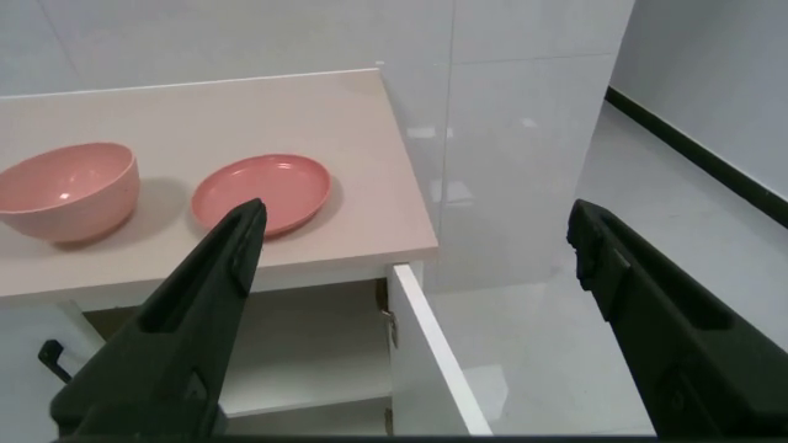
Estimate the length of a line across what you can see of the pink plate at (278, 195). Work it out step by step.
Actual size ~ 16.8 cm
Edges: (193, 195), (328, 195)
Size in the image = 328 - 193 = 135 px
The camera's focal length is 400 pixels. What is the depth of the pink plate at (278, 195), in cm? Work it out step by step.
Distance = focal length * actual size / size in the image = 400 * 16.8 / 135 = 49.8 cm
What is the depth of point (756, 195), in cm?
149.7
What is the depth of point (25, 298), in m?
0.410
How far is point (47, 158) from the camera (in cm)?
48.4
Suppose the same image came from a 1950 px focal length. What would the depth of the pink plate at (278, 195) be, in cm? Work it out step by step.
Distance = focal length * actual size / size in the image = 1950 * 16.8 / 135 = 242.7 cm
